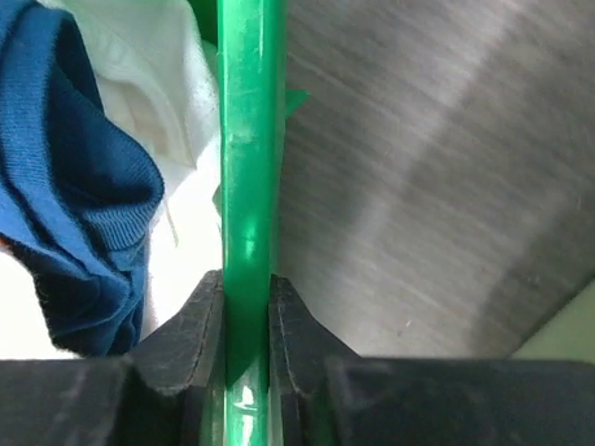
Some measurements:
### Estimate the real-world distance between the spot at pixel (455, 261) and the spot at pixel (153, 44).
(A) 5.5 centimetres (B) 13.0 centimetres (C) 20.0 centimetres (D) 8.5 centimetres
B

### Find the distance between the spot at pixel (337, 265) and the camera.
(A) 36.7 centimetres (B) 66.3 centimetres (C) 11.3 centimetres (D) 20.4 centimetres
D

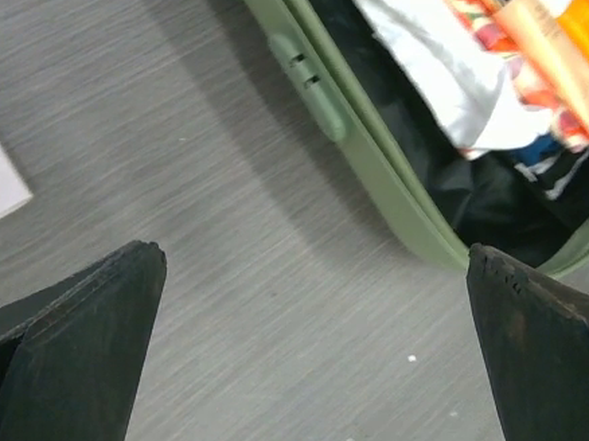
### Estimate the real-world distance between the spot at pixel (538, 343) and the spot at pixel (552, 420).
1.4 centimetres

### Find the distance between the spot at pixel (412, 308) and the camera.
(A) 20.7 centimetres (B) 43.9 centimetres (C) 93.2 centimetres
B

